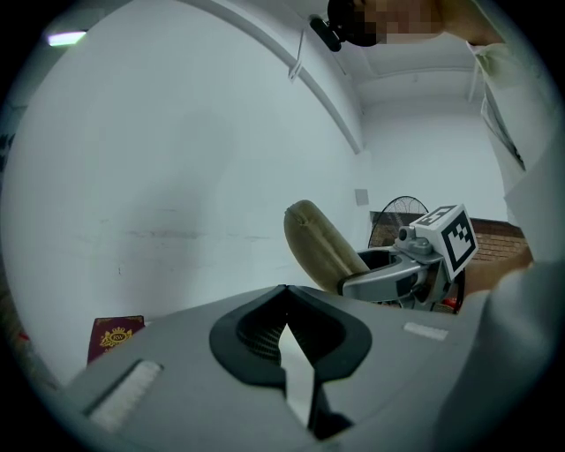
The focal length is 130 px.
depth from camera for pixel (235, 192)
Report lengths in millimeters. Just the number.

430

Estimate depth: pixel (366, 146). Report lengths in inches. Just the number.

55.2

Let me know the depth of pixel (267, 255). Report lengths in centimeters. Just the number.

55.4

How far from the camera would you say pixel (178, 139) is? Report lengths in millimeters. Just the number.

277

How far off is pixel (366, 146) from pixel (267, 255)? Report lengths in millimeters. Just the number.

1822

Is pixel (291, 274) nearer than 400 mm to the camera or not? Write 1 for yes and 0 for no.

0

